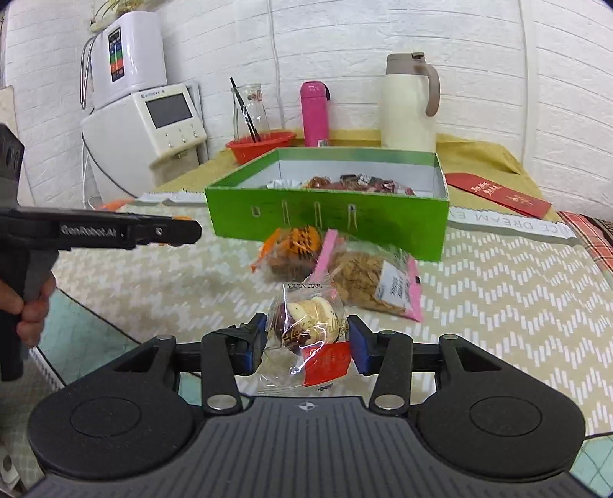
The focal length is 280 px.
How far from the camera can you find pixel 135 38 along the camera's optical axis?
0.553m

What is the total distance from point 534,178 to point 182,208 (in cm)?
84.2

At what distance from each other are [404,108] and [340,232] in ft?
1.378

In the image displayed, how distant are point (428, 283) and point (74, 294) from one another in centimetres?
42.1

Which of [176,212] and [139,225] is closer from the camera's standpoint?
[139,225]

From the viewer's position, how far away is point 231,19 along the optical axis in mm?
632

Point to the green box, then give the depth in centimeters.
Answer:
(330, 216), 29.0 centimeters

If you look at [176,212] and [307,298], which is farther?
[176,212]

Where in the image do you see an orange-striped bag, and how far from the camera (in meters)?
(293, 249), 0.252 meters

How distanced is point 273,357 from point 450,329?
15.1 centimetres

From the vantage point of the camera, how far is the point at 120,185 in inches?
32.01

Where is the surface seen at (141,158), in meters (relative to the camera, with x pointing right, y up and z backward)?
(-0.493, 0.267, -0.712)

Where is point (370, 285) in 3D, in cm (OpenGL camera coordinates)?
(4.9, -2.9, -22.2)

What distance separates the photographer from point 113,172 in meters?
0.791

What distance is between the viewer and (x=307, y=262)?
24.7cm

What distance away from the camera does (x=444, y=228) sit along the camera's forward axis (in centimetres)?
25.5

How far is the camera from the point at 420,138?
0.553 metres

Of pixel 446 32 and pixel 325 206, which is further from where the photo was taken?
pixel 446 32

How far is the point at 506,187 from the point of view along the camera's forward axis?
18.00 inches

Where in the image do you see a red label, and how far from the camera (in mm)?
(328, 364), 118 mm

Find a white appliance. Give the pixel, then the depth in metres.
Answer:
[146, 126], 0.649 metres
